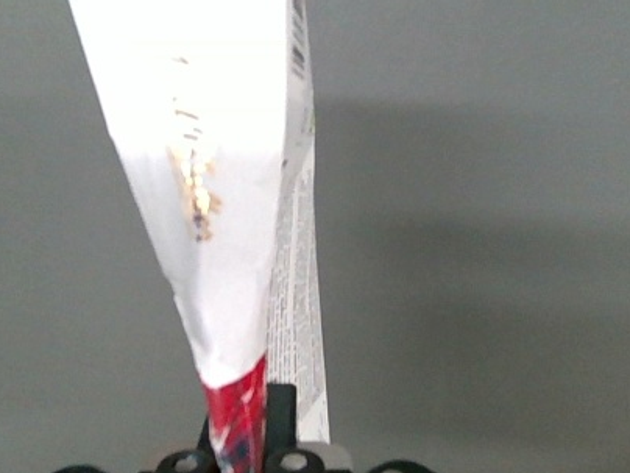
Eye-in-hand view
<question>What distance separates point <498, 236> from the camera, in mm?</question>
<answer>440 millimetres</answer>
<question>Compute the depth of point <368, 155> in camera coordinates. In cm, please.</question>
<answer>42.6 centimetres</answer>
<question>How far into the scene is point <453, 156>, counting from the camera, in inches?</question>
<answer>16.8 inches</answer>
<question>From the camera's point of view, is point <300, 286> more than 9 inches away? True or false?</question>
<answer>false</answer>
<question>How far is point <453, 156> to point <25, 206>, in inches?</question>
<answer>12.3 inches</answer>
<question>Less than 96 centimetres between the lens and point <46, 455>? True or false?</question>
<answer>true</answer>
